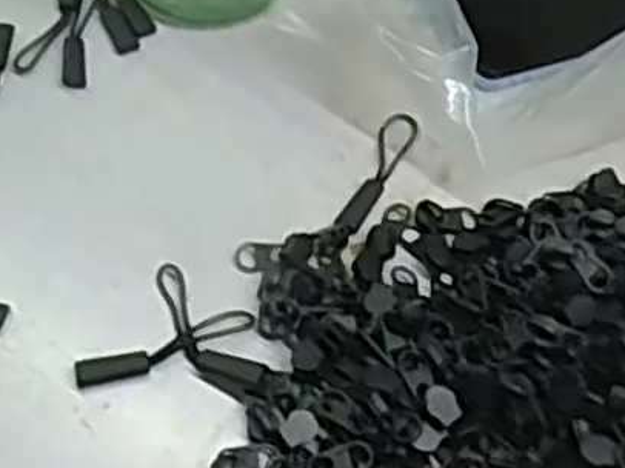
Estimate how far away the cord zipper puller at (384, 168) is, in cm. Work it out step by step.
Edges: (409, 115), (338, 231)
Actual size ≈ 5.2 cm
Size in pixels = √((409 − 338)² + (231 − 115)²) = 136 px
Focal length ≈ 1060 px
Depth = focal length × actual size / size in pixels = 1060 × 5.2 / 136 = 40.5 cm
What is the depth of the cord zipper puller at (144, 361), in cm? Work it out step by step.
Edges: (74, 381), (254, 320)
Actual size ≈ 6.4 cm
Size in pixels = √((254 − 74)² + (381 − 320)²) = 190 px
Depth = focal length × actual size / size in pixels = 1060 × 6.4 / 190 = 35.7 cm
